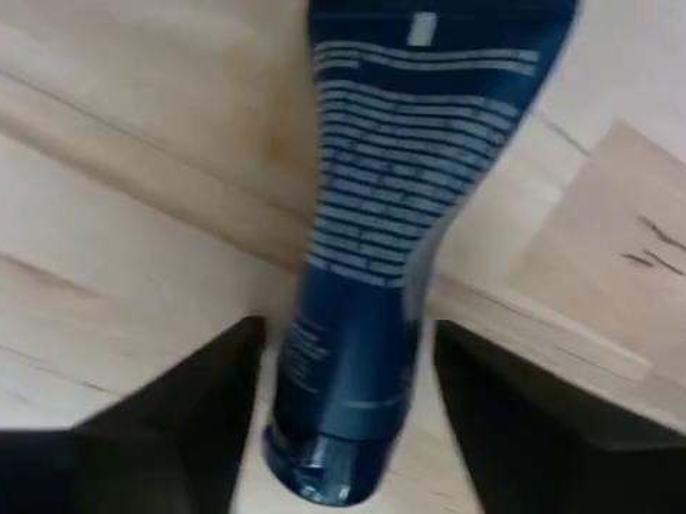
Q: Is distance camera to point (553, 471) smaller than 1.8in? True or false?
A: false
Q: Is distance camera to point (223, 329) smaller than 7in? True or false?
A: true
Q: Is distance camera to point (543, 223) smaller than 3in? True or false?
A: false
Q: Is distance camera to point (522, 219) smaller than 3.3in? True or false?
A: false
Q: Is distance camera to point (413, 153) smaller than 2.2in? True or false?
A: false
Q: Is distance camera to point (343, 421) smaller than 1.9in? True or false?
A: false
